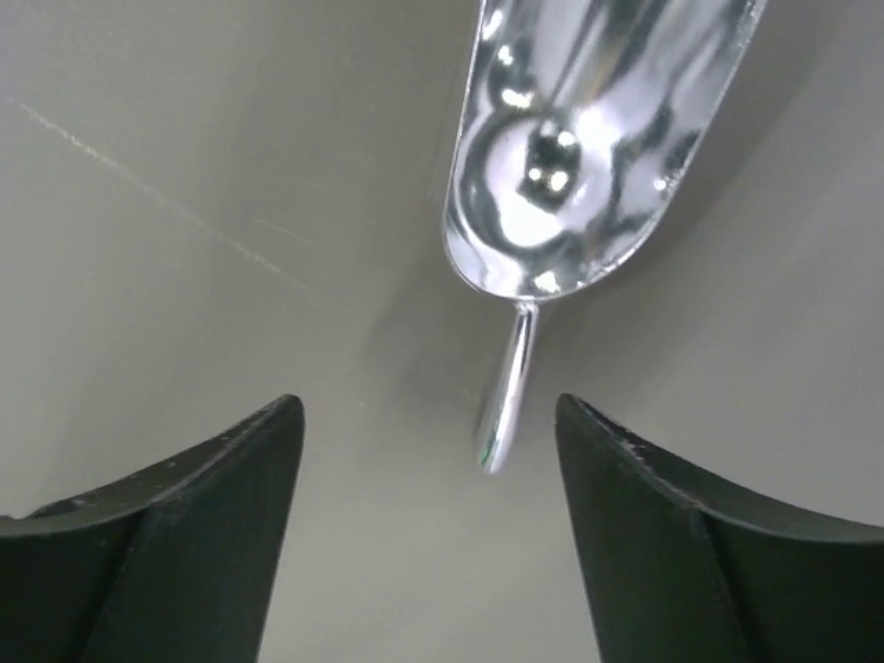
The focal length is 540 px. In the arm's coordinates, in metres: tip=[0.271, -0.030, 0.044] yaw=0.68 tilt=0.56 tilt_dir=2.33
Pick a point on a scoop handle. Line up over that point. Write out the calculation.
Scoop handle: at (499, 421)
Going straight down, the gripper lands at: (434, 367)
Gap right in the image ≈ 0.021 m
Gap up in the image ≈ -0.018 m
Image right, in the arm's axes = (cos(yaw), sin(yaw)) = (cos(0.68), sin(0.68)) = (0.778, 0.629)
Image up, in the arm's axes = (-sin(yaw), cos(yaw)) = (-0.629, 0.778)
Move = gap right × image right + gap up × image up = 0.021 × (0.778, 0.629) + (-0.018) × (-0.629, 0.778) = (0.028, -0.001) m
New position = tip + move = (0.271, -0.030) + (0.028, -0.001) = (0.299, -0.031) m
Length of the move = √(0.028² + (-0.001)²) = 0.028 m
Lined up to begin with (within 0.02 m)? 0.028 ≥ 0.02, so no
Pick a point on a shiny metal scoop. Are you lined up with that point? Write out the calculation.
Shiny metal scoop: at (594, 95)
Going straight down, the gripper lands at: (434, 367)
Gap right in the image ≈ 0.038 m
Gap up in the image ≈ 0.081 m
Image right, in the arm's axes = (cos(yaw), sin(yaw)) = (cos(0.68), sin(0.68)) = (0.778, 0.629)
Image up, in the arm's axes = (-sin(yaw), cos(yaw)) = (-0.629, 0.778)
Move = gap right × image right + gap up × image up = 0.038 × (0.778, 0.629) + 0.081 × (-0.629, 0.778) = (-0.021, 0.087) m
New position = tip + move = (0.271, -0.030) + (-0.021, 0.087) = (0.250, 0.057) m
Length of the move = √((-0.021)² + 0.087²) = 0.089 m
Lined up (within 0.02 m)? 0.089 ≥ 0.02, so no
